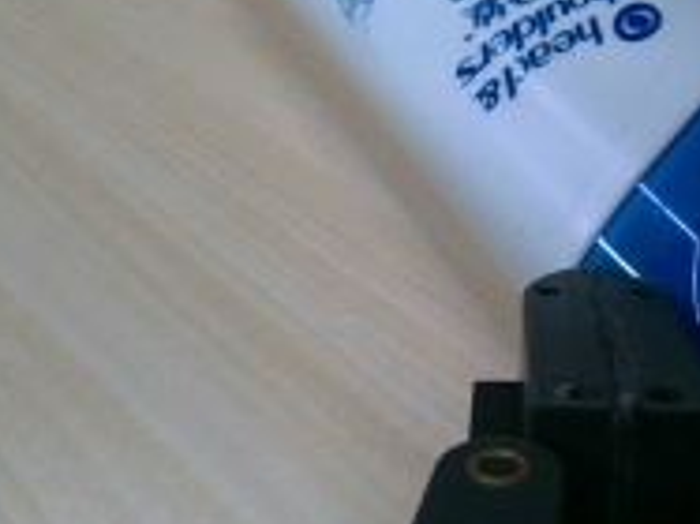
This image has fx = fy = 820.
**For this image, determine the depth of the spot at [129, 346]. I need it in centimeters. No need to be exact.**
Estimated at 17 centimeters.

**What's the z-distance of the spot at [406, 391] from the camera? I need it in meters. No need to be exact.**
Roughly 0.14 meters.

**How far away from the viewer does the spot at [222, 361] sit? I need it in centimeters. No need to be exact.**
Close to 16 centimeters.

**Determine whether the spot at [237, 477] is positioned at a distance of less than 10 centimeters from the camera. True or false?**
false

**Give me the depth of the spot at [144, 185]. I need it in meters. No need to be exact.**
Depth: 0.19 meters.

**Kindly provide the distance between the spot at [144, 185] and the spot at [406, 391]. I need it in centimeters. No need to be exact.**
Roughly 8 centimeters.

